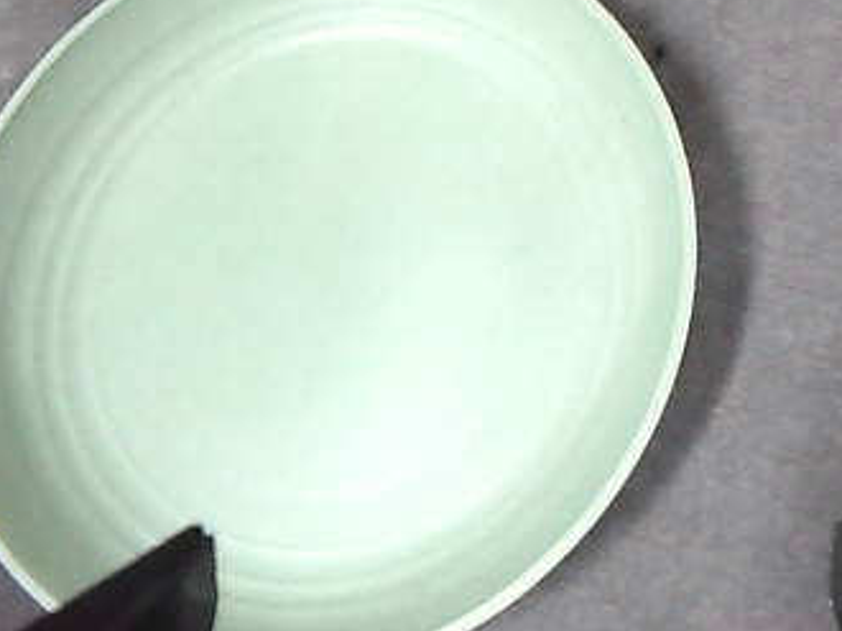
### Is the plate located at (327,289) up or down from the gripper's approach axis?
It's down.

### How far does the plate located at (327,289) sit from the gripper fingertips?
I'd put it at 19.4 centimetres.

